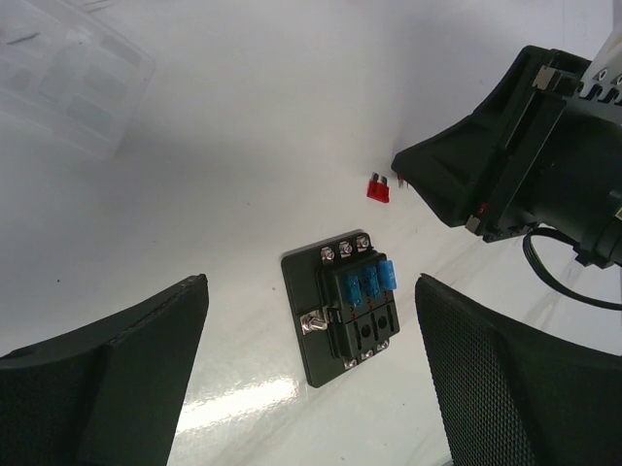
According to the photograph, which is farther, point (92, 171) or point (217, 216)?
point (217, 216)

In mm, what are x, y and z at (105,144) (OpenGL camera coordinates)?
(-97, 43, -178)

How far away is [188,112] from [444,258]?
0.751 ft

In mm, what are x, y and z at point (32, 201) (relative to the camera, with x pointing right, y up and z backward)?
(-120, 14, -162)

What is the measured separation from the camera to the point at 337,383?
25.2 cm

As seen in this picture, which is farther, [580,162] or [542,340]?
[580,162]

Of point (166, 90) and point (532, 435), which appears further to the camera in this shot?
point (166, 90)

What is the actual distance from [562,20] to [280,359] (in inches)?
20.30

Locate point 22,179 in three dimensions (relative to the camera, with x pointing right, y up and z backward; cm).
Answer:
(-12.3, 2.4, -16.1)

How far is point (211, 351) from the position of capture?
20.5 centimetres

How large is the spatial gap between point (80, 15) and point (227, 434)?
0.732ft

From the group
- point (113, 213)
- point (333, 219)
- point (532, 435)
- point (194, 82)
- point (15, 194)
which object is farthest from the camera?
point (333, 219)

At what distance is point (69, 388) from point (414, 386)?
0.275 metres

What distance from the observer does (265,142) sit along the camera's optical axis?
0.226 m

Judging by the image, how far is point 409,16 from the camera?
0.300 meters

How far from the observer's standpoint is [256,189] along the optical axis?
22.2 cm

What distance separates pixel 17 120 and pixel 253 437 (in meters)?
0.197

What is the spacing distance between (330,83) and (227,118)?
8.1 centimetres

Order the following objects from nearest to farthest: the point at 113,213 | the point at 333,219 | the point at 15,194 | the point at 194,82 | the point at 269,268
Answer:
the point at 15,194, the point at 113,213, the point at 194,82, the point at 269,268, the point at 333,219

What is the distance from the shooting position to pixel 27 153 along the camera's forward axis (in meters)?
0.162

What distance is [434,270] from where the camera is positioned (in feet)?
1.022

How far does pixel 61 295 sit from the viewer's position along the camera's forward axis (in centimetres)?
16.8

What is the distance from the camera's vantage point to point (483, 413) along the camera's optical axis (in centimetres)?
9.2
